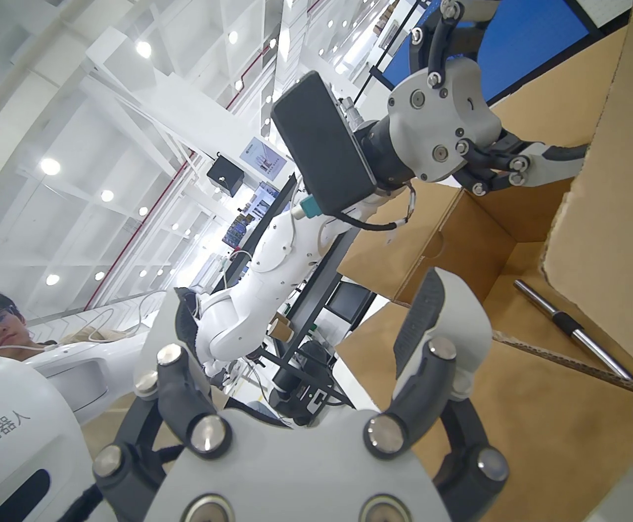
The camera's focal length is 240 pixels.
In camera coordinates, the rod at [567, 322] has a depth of 277 millimetres.
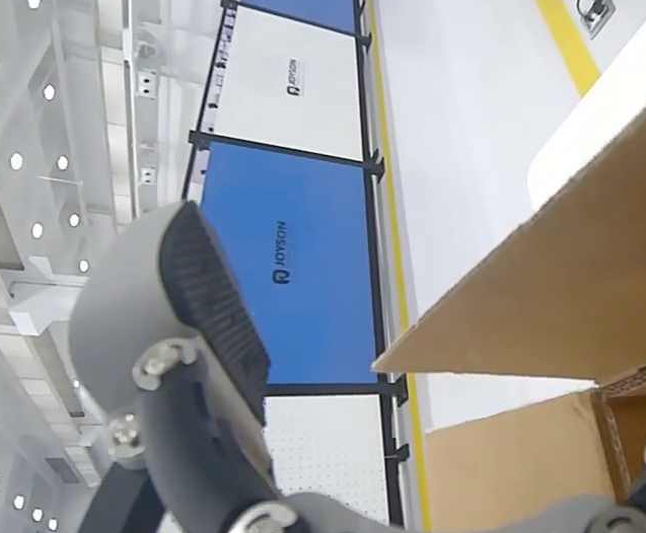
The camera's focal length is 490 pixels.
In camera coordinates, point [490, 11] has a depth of 1879 millimetres.
